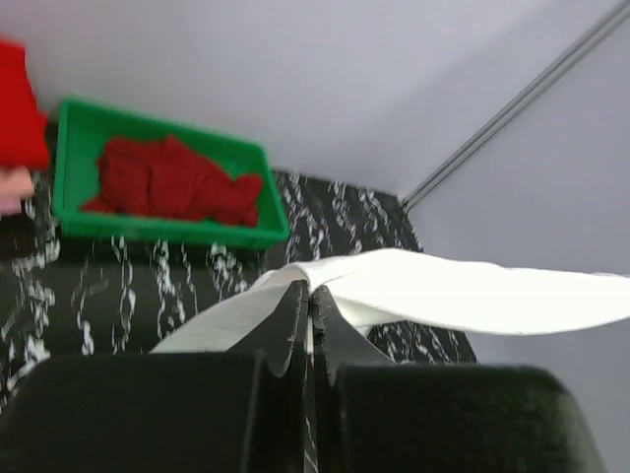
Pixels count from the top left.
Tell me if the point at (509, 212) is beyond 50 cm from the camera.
yes
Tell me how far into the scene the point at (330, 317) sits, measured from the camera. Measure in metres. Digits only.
0.101
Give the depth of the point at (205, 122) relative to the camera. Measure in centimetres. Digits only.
74.5
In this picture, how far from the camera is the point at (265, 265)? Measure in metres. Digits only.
0.724
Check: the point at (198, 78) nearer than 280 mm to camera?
no
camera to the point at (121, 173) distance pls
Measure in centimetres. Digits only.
61.1
